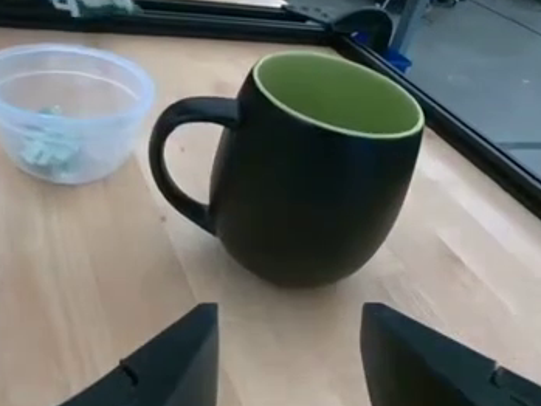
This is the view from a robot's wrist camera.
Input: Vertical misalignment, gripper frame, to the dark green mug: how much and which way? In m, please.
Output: 0.01 m up
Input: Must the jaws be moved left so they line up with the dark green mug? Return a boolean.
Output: False
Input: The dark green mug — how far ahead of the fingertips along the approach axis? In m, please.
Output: 0.12 m
